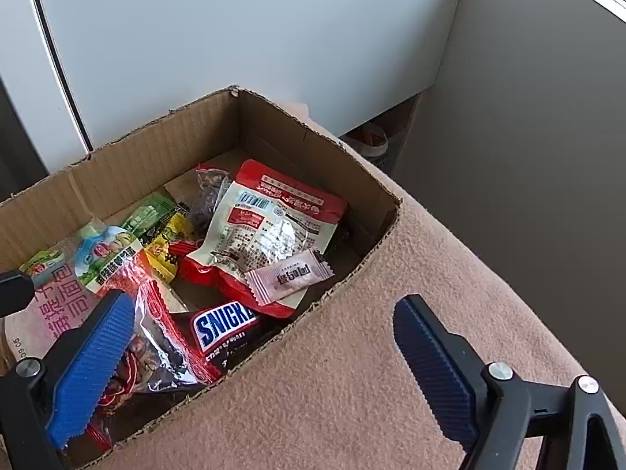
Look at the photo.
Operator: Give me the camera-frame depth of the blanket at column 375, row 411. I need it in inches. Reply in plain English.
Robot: The distance from the camera to the blanket at column 375, row 411 is 7.0in.
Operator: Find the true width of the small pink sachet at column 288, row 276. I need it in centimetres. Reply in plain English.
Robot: The real width of the small pink sachet at column 288, row 276 is roughly 2.1cm.
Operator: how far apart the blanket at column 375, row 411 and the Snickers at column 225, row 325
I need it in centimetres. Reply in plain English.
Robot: The blanket at column 375, row 411 and the Snickers at column 225, row 325 are 10.8cm apart.
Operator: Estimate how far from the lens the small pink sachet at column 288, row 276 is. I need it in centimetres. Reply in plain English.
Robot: The small pink sachet at column 288, row 276 lies at roughly 20.1cm from the camera.
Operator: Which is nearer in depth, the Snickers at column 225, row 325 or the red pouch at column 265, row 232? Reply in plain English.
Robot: From the camera's viewpoint, the closer of the Snickers at column 225, row 325 and the red pouch at column 265, row 232 is the Snickers.
